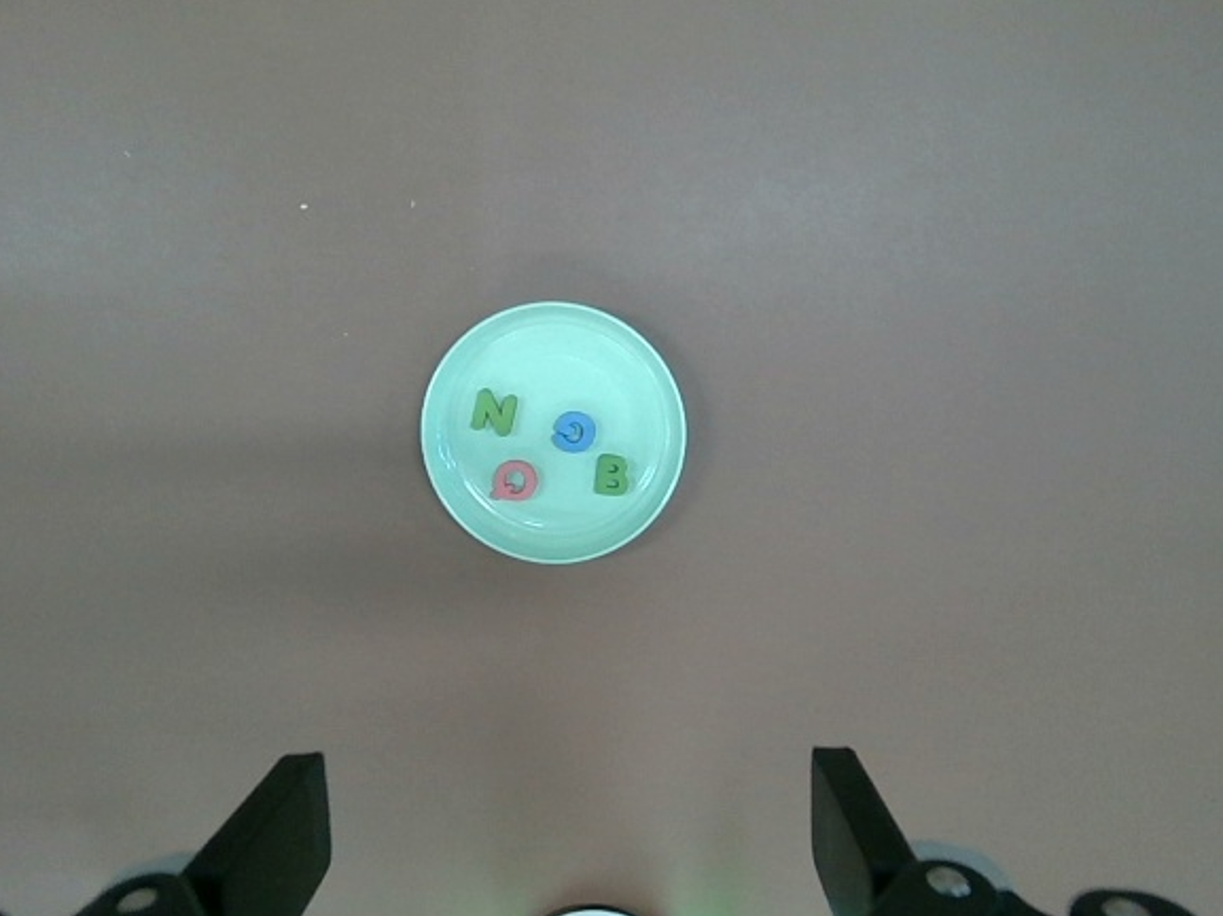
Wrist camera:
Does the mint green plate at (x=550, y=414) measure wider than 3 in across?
Yes
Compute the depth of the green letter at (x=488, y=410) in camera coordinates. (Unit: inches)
24.8
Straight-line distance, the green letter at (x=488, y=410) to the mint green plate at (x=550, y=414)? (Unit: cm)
4.7
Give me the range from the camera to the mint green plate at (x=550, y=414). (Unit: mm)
632
